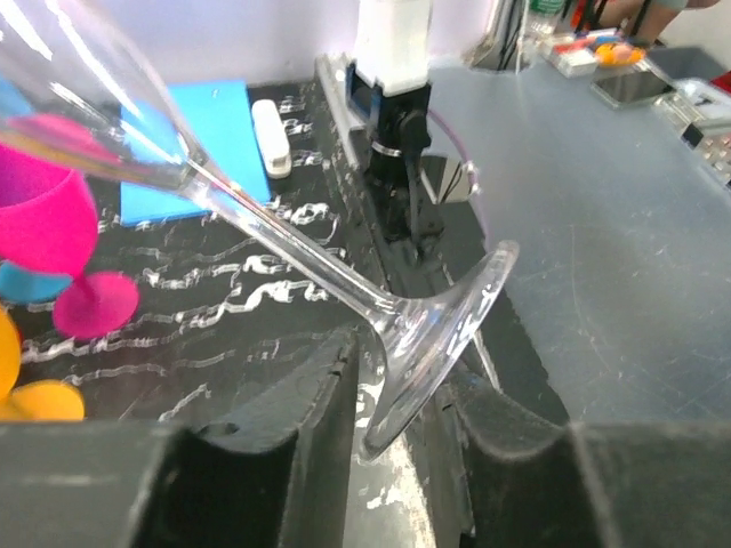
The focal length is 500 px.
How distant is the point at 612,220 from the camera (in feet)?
1.950

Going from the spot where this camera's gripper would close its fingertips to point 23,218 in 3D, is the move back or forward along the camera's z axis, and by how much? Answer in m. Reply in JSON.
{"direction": "forward", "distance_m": 0.191}

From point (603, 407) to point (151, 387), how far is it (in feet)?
1.321

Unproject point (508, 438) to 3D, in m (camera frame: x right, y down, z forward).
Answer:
(0.020, 0.023, 0.068)

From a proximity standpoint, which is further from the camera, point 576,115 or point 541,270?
point 576,115

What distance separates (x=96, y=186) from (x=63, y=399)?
0.267 meters

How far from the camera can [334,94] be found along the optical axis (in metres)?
0.720

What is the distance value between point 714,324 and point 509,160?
313mm

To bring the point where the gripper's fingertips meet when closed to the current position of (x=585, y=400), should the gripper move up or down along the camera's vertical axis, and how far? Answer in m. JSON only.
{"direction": "down", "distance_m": 0.097}

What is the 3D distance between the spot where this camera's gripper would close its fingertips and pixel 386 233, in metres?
0.410

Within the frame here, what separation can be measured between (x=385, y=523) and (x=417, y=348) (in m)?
0.304

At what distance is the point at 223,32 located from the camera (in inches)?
27.82

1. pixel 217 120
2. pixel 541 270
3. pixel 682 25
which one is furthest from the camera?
pixel 682 25

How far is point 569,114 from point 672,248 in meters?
0.272

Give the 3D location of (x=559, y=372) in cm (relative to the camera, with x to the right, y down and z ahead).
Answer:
(18.5, 9.4, 45.8)

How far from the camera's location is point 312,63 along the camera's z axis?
77.3cm

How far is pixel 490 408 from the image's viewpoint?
0.085 metres

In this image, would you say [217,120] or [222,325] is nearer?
[222,325]

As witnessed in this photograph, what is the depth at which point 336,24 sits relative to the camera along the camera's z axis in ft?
2.422

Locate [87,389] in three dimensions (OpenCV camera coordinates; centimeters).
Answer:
(-23.5, 9.8, 42.9)

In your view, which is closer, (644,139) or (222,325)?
(222,325)

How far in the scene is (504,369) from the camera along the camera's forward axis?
455 millimetres

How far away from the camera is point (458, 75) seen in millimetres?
780

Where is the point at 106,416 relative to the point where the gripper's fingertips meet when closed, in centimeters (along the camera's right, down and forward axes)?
(-21.9, 9.8, 26.6)

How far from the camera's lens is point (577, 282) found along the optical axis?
52.8cm

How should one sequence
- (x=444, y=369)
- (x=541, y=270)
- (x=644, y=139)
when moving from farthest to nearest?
(x=644, y=139) > (x=541, y=270) > (x=444, y=369)

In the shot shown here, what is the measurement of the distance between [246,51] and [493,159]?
39.5 cm
